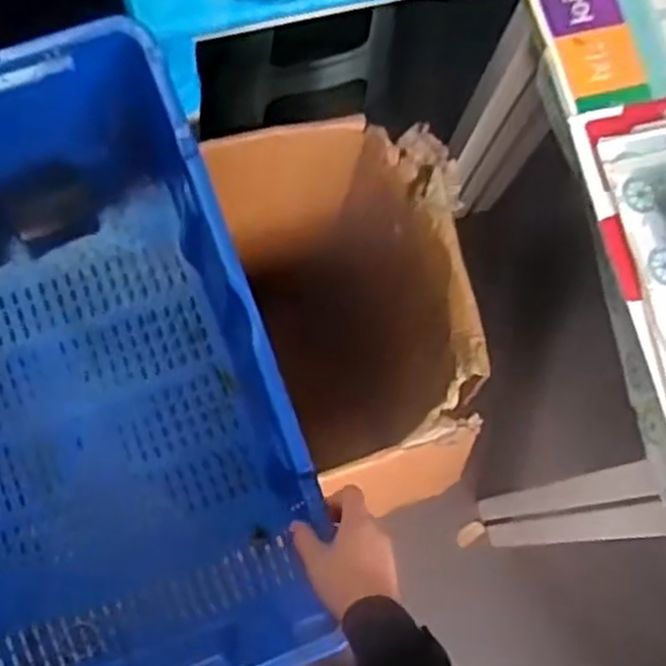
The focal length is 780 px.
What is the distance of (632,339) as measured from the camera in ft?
2.777

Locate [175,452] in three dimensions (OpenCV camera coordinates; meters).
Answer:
(-0.183, 0.145, 0.885)

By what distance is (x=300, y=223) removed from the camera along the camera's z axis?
1.182 m

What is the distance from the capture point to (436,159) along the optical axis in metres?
1.060

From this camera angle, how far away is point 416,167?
1.069 metres

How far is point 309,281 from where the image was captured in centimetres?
122.8

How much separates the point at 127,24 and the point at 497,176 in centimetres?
92.2

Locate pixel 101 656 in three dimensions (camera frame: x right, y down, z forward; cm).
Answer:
(-26.0, 36.6, 81.6)

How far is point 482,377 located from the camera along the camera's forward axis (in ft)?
3.228

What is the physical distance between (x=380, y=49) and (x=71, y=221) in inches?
38.68

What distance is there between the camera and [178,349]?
3.015ft

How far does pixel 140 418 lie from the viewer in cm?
89.5

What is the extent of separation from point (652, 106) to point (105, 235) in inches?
24.58

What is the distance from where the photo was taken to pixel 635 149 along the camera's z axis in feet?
2.898

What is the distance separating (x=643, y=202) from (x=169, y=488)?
1.948ft

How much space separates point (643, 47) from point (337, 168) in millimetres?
387

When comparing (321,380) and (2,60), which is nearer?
(2,60)

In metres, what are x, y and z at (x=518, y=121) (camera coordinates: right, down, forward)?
(0.314, -0.346, 1.446)

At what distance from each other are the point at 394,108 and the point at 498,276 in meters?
0.477
